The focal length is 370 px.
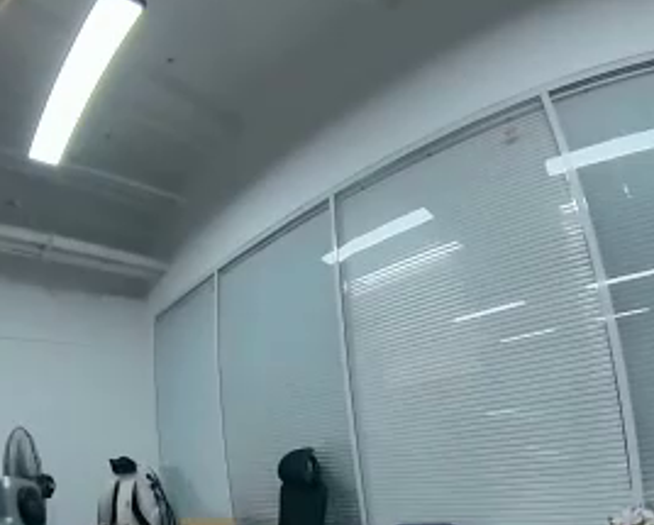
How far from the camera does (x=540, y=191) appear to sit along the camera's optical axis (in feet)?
3.974

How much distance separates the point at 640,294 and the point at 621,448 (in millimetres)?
483

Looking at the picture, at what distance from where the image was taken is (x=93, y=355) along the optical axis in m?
2.931

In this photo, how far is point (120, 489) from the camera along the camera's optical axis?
139.5cm

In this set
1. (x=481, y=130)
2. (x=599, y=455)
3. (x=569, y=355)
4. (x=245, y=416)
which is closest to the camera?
(x=599, y=455)

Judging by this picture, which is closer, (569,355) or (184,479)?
(569,355)

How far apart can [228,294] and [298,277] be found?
68.2cm

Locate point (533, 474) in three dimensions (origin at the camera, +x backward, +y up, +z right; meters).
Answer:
(-0.891, -0.643, 0.636)

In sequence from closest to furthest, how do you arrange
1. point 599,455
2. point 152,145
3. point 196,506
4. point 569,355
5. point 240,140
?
point 599,455
point 569,355
point 196,506
point 240,140
point 152,145

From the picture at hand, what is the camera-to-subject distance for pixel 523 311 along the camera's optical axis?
1.110 metres

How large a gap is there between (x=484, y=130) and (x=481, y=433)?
120.6cm

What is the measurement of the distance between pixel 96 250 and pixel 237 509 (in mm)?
2176

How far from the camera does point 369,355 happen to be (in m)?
1.503

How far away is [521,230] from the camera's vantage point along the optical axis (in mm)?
1215

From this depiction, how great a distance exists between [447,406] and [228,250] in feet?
6.078

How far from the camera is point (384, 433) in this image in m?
1.333

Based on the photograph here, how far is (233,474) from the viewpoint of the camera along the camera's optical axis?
1.956 metres

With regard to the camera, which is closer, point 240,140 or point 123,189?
point 240,140

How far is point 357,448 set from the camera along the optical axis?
4.553 ft

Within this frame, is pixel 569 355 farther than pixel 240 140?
No

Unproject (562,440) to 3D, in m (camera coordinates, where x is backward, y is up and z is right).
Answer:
(-0.872, -0.513, 0.712)

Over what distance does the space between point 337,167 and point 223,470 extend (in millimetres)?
1853

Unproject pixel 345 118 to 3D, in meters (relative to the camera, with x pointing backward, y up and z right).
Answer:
(-2.111, 0.791, 0.079)
